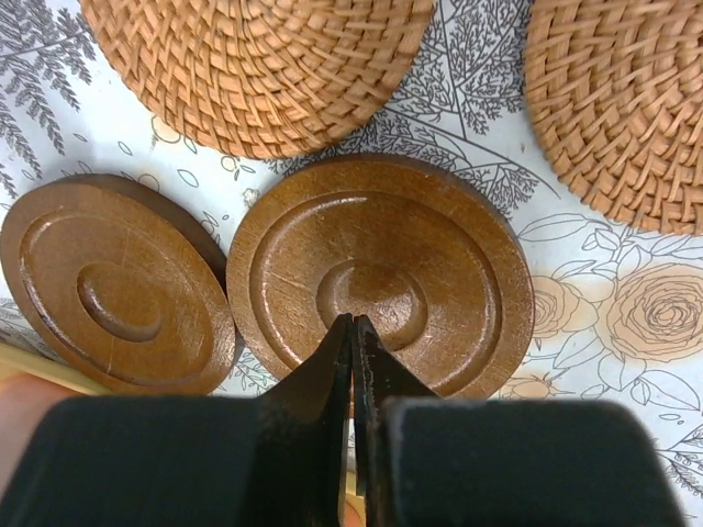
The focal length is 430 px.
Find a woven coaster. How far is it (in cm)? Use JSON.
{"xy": [613, 66], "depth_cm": 10.5}
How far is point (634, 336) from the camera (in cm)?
14.6
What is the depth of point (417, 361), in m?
0.160
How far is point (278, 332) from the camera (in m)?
0.168
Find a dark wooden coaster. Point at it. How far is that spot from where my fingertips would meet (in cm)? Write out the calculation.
Where the fingertips would meet: pixel (353, 322), depth: about 14.9 cm
Dark wooden coaster: pixel (381, 236), depth: about 14.1 cm
Ahead = object depth - fingertip depth = 14.1 - 14.9 = -0.8 cm
Right of the fingertips: about 0.9 cm
Down from the fingertips: about -2.9 cm
Straight-line distance = sqrt(ahead^2 + right^2 + down^2) = sqrt((-0.8)^2 + 0.9^2 + (-2.9)^2) = 3.1 cm
